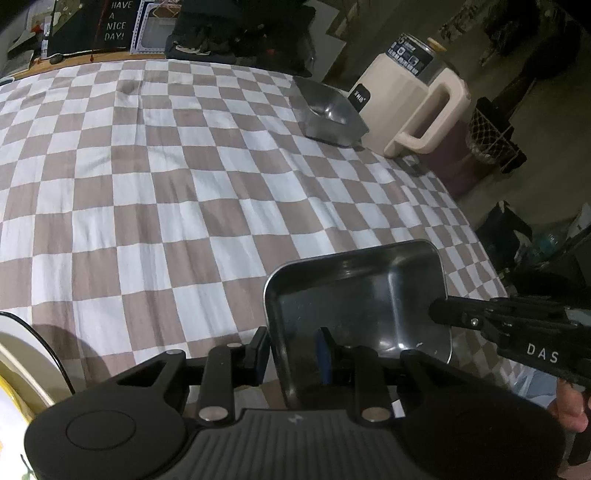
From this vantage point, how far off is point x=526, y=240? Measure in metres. 1.369 m
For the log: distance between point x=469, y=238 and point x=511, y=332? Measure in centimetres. 40.2 cm
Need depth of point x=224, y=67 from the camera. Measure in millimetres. 381 mm
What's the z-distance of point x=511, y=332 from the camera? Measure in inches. 4.6 in
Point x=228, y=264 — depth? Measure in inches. 8.5 in
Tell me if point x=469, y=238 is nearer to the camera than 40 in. yes
